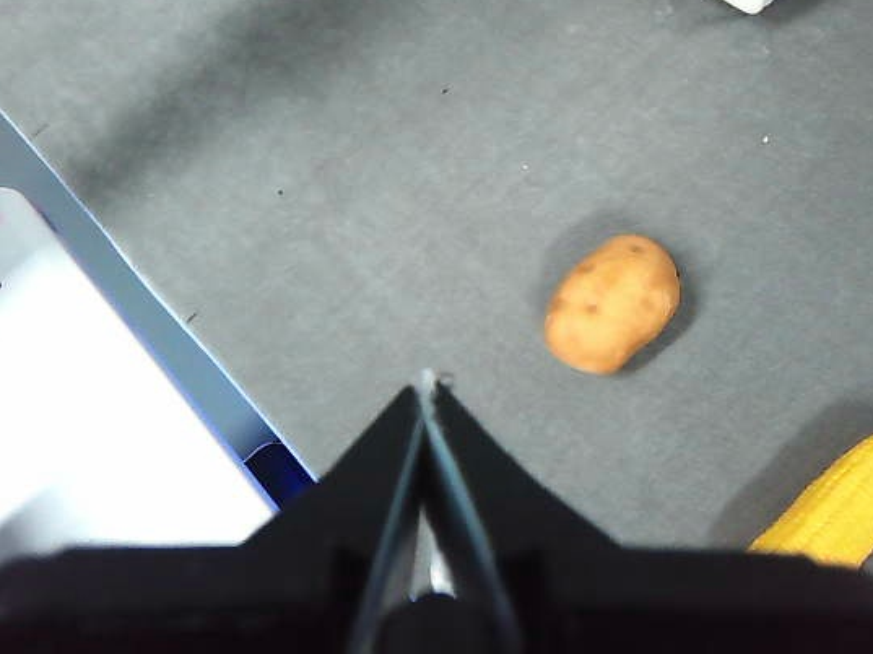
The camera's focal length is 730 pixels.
Prompt: Next: the yellow corn cob or the white platform, which is closer to the camera?
Response: Going with the yellow corn cob.

Prompt: Could you tell me the width of the orange-brown potato, in centimeters?
Response: My estimate is 6.2 centimetres.

Prompt: Give the true size of the orange-brown potato along its longest axis. Report lengths in centimeters.
Response: Roughly 9.1 centimetres at its longest.

